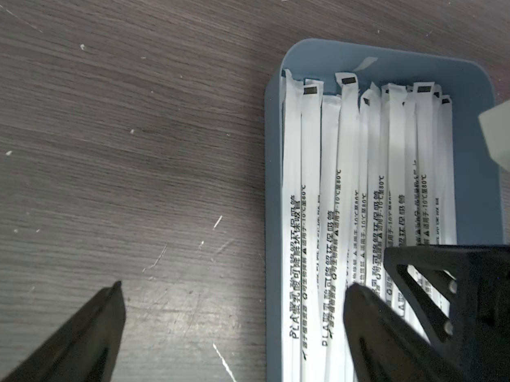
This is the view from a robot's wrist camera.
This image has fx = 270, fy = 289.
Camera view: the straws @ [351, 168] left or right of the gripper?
Relative to the end effector, the straws @ [351, 168] falls on the right.
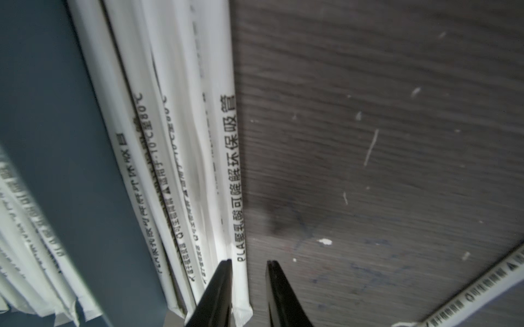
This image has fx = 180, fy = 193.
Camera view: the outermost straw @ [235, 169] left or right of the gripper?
Relative to the end effector, the outermost straw @ [235, 169] falls on the left.
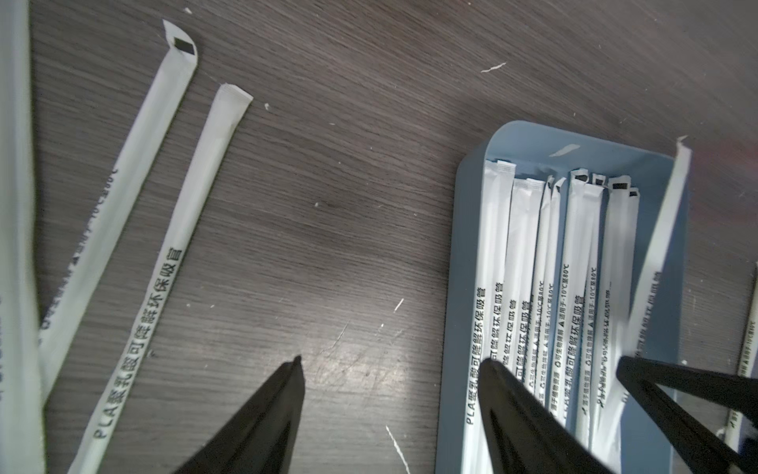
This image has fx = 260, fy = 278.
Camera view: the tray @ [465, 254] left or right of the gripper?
Relative to the end effector, the tray @ [465, 254] falls on the right.
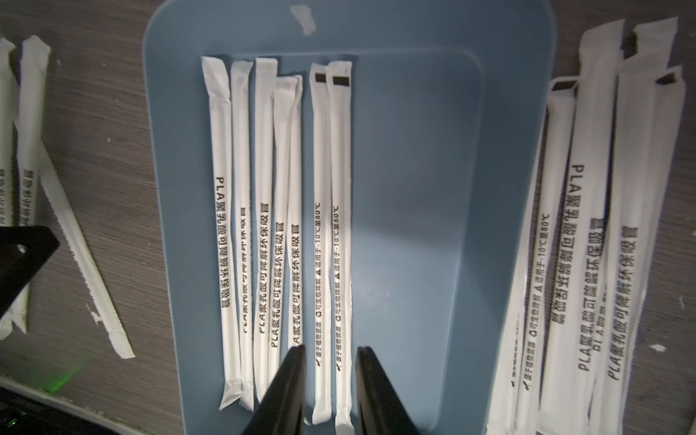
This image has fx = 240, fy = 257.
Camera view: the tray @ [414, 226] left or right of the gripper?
Relative to the end effector, the tray @ [414, 226] falls on the right.
